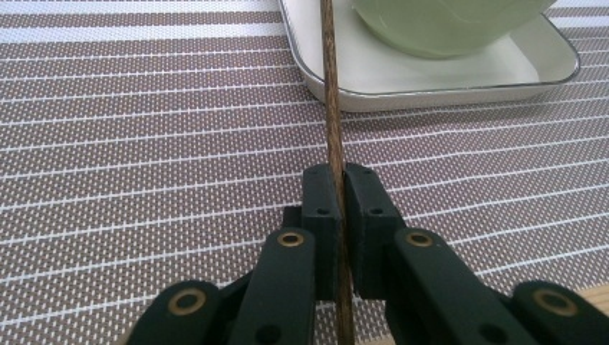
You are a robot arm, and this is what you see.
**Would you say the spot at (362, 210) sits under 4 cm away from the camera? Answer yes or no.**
no

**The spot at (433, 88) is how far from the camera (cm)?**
approx. 16.0 cm

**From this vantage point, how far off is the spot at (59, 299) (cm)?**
approx. 9.6 cm

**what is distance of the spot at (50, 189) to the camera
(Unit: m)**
approx. 0.114 m

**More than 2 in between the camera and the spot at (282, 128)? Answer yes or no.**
yes

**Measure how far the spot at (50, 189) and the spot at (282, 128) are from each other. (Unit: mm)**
approx. 91 mm

